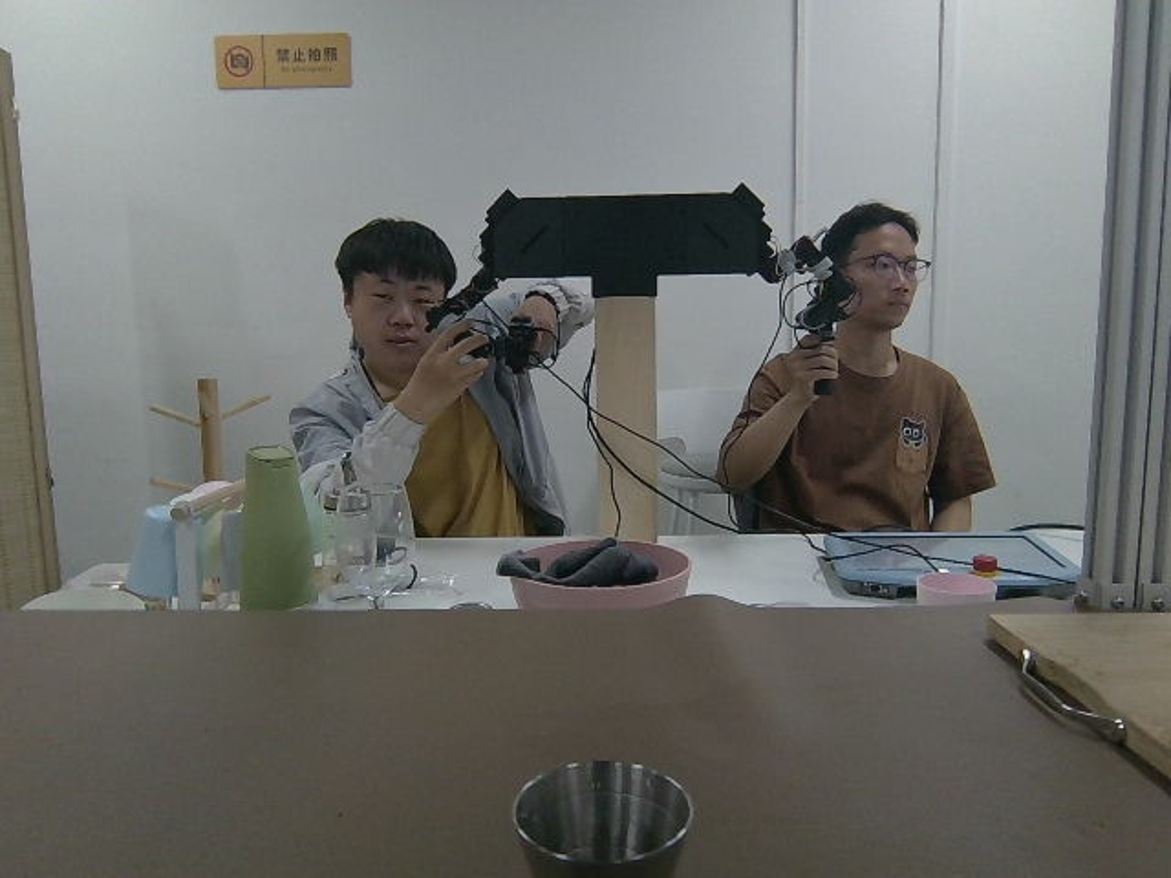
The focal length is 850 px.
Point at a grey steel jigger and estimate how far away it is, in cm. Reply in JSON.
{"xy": [588, 818], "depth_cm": 38.2}
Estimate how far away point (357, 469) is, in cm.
127.2
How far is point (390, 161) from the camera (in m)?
2.57
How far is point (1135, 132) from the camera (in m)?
0.65
